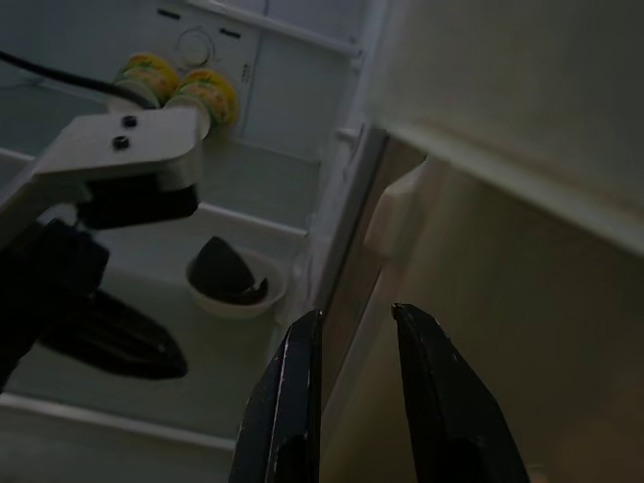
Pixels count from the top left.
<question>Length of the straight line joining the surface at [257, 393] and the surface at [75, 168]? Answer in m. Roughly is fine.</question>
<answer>0.11</answer>
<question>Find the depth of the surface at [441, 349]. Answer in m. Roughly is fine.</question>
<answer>0.08</answer>
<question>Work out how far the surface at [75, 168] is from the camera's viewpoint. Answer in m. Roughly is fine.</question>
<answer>0.14</answer>
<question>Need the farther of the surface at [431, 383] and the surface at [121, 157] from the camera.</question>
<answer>surface at [121, 157]</answer>
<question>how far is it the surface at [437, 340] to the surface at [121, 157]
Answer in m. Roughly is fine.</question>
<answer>0.12</answer>
